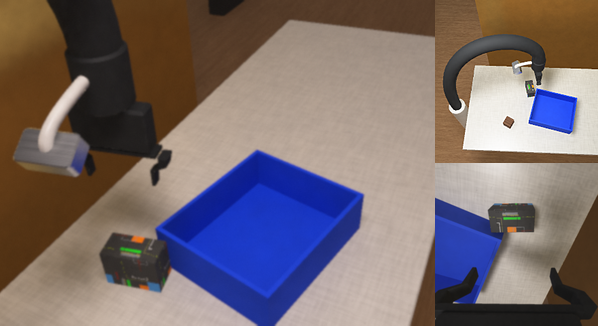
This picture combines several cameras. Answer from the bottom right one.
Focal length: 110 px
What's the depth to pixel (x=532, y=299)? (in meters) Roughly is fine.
It's about 0.40 m away.
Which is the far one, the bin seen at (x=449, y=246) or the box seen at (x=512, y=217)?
That's the bin.
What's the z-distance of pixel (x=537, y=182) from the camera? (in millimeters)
It's 217 mm away.
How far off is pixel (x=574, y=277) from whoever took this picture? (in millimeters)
I'd say 807 mm.
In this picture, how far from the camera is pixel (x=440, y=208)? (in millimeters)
It's roughly 212 mm from the lens.
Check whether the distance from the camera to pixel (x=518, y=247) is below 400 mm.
yes
